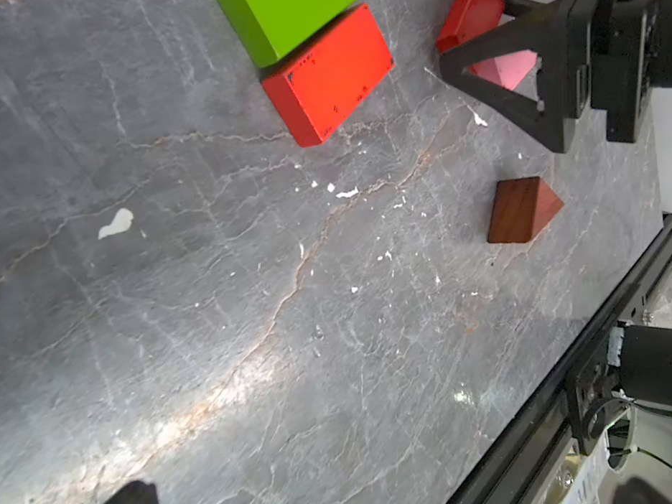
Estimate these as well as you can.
1. What's the camera's distance to the spot at pixel <249, 459>? A rough figure will do.
Approximately 188 millimeters.
2. Ranking the spot at pixel <446, 275> and the spot at pixel <174, 213> by distance from the camera, which comes out farther?
The spot at pixel <446, 275>.
3. Need depth of the spot at pixel <233, 126> from the camera. A rough figure will do.
Approximately 181 millimeters.
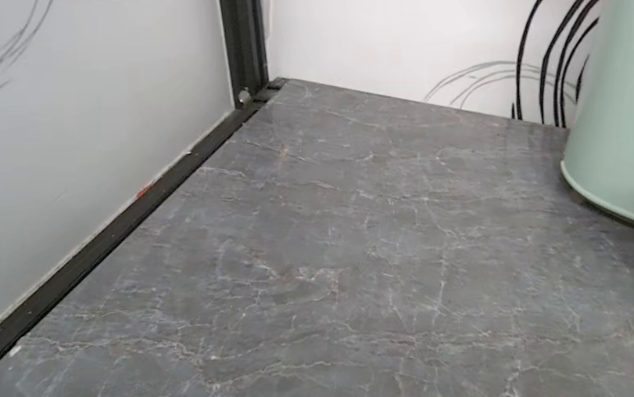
4. What's the camera's distance to the spot at pixel <537, 184>? A rough figure will do.
Approximately 375 millimeters.
5. Ranking the spot at pixel <43, 319> and the spot at pixel <470, 113> by distance from the camera, which comes out farther?
The spot at pixel <470, 113>.
6. Need depth of the spot at pixel <311, 283> from the camera. A rough figure will do.
Approximately 317 millimeters.
